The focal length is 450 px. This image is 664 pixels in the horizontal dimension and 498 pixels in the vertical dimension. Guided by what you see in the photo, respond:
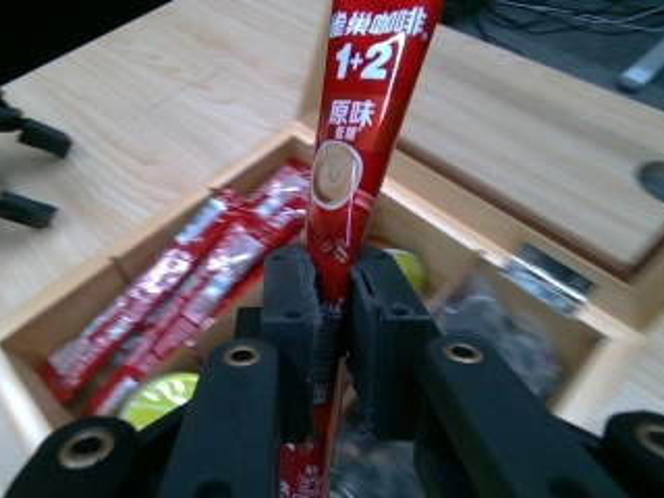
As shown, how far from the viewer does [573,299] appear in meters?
0.231

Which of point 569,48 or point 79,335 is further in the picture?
point 569,48

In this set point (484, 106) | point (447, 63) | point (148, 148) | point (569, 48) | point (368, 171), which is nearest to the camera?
point (368, 171)

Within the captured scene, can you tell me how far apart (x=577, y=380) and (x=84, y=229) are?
336mm

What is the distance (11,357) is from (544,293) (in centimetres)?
26.6

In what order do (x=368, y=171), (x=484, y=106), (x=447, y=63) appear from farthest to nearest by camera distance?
(x=447, y=63) → (x=484, y=106) → (x=368, y=171)

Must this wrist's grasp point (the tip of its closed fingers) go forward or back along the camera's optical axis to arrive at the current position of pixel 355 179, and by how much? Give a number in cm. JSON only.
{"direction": "back", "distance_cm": 2.9}

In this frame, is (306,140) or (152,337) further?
(306,140)

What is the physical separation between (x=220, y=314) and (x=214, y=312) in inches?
0.43

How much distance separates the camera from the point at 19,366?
0.210 metres

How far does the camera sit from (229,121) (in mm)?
412

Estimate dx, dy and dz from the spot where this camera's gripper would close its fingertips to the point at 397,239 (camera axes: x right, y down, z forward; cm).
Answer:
(4.1, -1.2, 16.5)

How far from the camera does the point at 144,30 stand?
503 mm

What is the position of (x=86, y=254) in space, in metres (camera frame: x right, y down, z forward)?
(-0.185, 0.004, 0.322)

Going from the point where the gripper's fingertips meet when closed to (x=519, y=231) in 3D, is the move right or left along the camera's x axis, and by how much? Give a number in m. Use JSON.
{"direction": "right", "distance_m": 0.098}

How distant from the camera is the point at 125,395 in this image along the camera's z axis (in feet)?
0.716

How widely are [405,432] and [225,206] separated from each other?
8.04 inches

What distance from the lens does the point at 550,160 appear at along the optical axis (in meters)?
0.393

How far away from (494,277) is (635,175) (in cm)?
22.5

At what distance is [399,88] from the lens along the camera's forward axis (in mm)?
79

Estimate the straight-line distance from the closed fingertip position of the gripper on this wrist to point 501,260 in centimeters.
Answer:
15.8

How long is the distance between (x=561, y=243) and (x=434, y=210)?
6.4 centimetres

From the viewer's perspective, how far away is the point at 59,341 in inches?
9.23

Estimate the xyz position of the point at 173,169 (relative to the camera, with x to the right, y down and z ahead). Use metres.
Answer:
(-0.136, -0.069, 0.375)

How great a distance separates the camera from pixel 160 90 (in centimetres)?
43.8

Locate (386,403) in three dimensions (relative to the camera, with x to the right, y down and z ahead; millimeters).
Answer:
(9, 26, 76)
